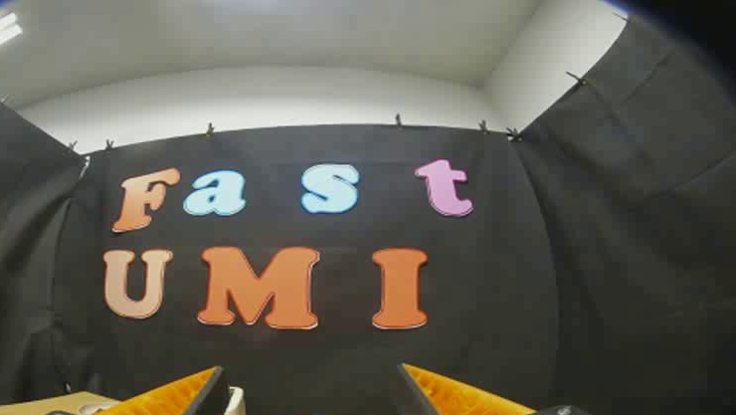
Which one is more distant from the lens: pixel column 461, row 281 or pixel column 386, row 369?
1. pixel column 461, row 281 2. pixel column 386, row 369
1.
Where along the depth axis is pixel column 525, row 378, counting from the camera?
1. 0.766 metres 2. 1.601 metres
1.
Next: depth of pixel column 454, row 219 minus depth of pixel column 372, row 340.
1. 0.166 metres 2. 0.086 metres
1.
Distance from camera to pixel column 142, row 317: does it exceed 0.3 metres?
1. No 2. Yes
2.
